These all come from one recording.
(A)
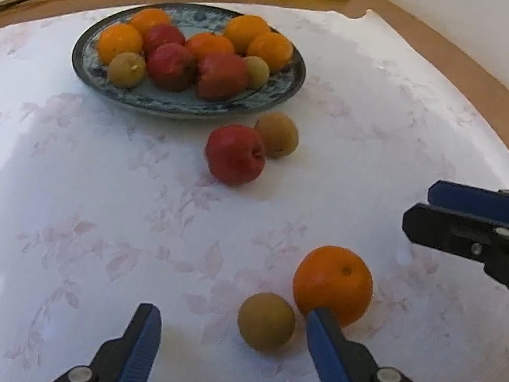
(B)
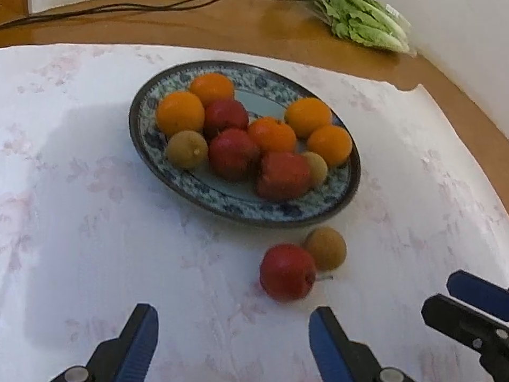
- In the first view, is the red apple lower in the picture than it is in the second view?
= no
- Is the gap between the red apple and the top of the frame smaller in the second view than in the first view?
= no
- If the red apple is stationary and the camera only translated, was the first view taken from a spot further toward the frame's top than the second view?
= no
